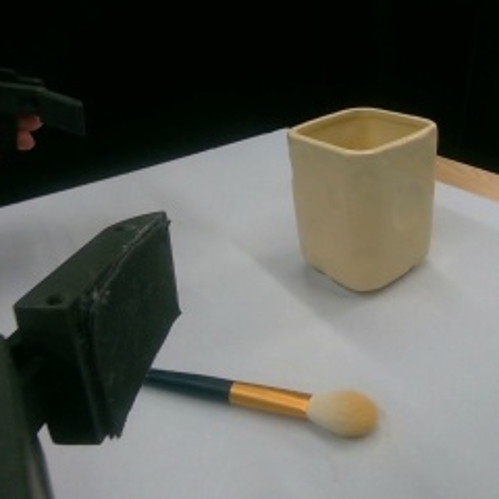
<question>In terms of distance to the camera, which is greater: the cup or the brush?
(1) the brush
(2) the cup</question>
<answer>2</answer>
<question>The cup, length end to end?
(1) 7.1 cm
(2) 28.3 cm
(3) 14.1 cm
(4) 3.5 cm</question>
<answer>3</answer>
<question>I need the width of the cup.
(1) 9.9 cm
(2) 20.5 cm
(3) 4.8 cm</question>
<answer>1</answer>
